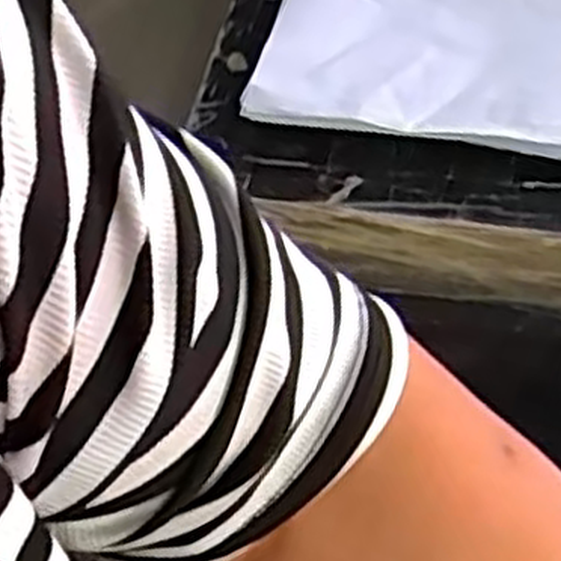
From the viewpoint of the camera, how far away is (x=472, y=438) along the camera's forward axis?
0.31 meters

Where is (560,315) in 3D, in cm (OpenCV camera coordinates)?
(16.4, 2.1, 59.1)

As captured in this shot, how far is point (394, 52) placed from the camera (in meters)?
0.72

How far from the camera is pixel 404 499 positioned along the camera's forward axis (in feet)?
0.97

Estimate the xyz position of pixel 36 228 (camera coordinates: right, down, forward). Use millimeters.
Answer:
(-50, -11, 215)

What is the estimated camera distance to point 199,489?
0.890 ft

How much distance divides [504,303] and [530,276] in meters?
0.02

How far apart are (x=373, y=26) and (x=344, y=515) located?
20.08 inches

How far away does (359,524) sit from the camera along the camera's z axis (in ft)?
0.98

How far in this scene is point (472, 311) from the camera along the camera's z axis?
598mm

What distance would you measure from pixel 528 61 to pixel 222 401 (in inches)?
20.15

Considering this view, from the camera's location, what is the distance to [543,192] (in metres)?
0.63

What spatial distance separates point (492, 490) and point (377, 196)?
0.36 meters

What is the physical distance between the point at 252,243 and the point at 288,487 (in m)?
0.07

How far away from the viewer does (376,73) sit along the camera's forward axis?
0.71 m

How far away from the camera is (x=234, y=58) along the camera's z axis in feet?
2.44

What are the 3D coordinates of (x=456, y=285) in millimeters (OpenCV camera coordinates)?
(106, 3, 612)

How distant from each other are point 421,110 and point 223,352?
1.471 ft
